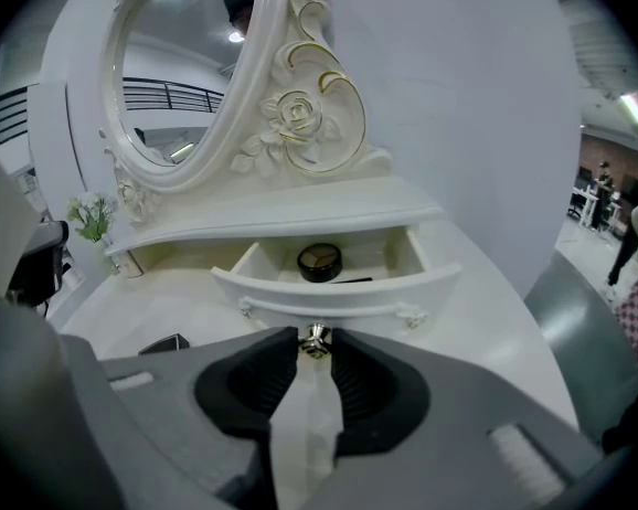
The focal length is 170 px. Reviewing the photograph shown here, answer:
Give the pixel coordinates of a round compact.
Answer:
(319, 259)

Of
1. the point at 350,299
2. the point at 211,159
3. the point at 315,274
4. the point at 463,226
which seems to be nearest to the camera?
the point at 350,299

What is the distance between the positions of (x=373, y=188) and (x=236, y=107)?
22.1cm

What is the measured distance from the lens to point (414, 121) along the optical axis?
0.623ft

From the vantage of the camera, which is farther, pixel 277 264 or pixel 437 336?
pixel 277 264

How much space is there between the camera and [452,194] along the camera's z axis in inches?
9.30

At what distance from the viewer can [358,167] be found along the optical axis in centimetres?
21.5

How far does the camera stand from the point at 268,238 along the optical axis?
6.76 inches

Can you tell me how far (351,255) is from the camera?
0.193 metres

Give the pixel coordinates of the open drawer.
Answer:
(336, 288)

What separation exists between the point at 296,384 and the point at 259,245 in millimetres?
128

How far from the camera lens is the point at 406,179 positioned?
9.57 inches

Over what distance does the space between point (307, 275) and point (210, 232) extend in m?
0.119

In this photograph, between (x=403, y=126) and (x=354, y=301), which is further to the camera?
(x=403, y=126)

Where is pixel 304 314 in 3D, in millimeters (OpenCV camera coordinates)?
(-10, 40, 109)

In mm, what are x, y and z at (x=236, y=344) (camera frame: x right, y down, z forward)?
(-42, 46, 75)

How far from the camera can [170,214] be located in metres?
0.310

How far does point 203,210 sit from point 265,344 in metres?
0.307

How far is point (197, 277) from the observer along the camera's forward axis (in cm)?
25.4
